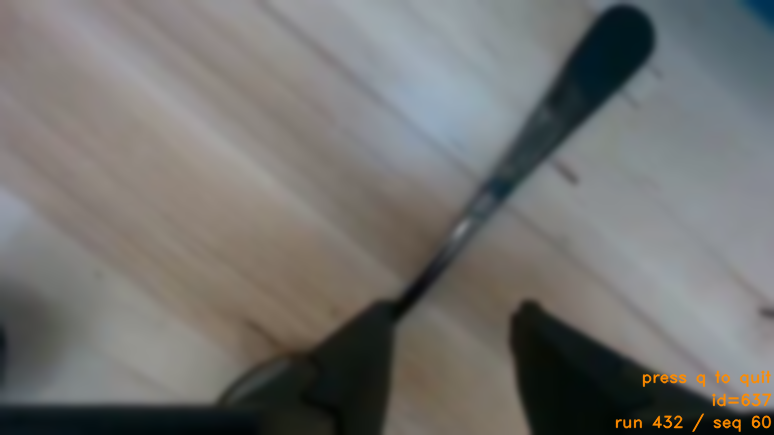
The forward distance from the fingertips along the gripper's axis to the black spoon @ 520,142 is 0.9in.
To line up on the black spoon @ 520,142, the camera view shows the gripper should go up.
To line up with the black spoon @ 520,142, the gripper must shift right.
